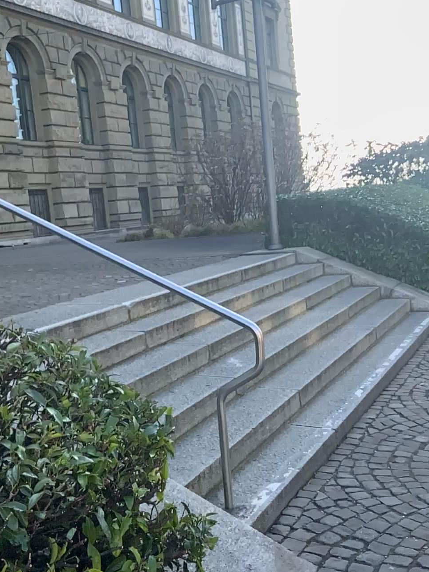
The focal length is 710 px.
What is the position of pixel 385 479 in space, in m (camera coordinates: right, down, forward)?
(0.91, 1.03, 3.86)

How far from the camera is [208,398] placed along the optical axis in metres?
4.32

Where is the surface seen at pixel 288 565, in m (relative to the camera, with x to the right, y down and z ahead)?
(0.31, 1.18, 3.05)

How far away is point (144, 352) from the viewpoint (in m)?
4.77

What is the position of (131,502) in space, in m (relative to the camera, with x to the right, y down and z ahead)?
(-0.26, 0.67, 2.22)

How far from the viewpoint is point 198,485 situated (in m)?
3.44

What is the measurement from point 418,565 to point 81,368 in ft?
5.33

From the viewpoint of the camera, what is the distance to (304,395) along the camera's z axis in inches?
196

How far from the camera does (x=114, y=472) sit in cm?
221

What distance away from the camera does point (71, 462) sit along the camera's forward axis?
206 centimetres

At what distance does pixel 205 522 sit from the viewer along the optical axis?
2542mm

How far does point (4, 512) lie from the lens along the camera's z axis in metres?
1.79

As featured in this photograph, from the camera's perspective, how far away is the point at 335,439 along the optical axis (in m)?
4.42
